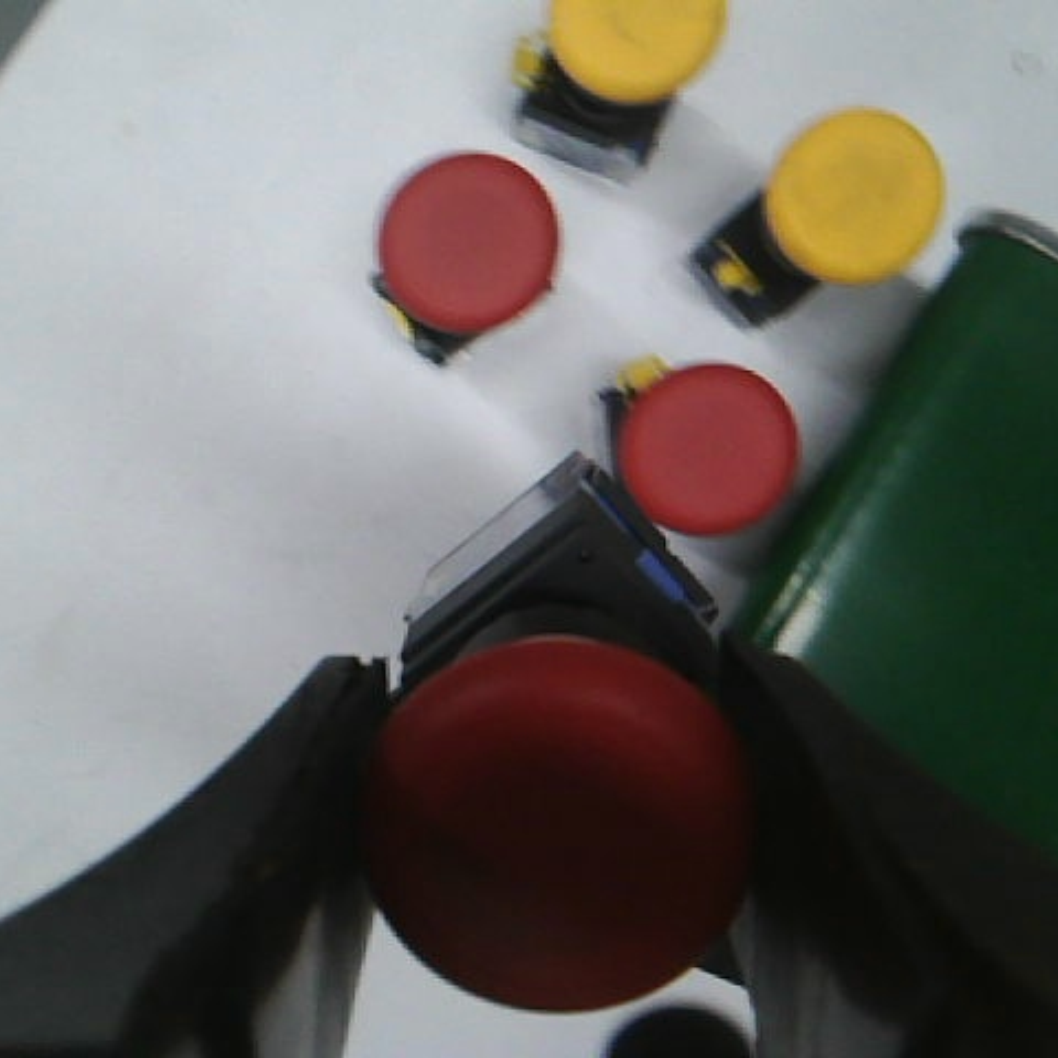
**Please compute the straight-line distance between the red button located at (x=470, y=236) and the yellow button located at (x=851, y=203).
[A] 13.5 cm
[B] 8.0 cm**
B

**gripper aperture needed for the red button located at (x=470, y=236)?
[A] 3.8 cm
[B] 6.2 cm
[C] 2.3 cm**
A

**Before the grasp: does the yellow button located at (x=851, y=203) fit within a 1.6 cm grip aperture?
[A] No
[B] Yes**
A

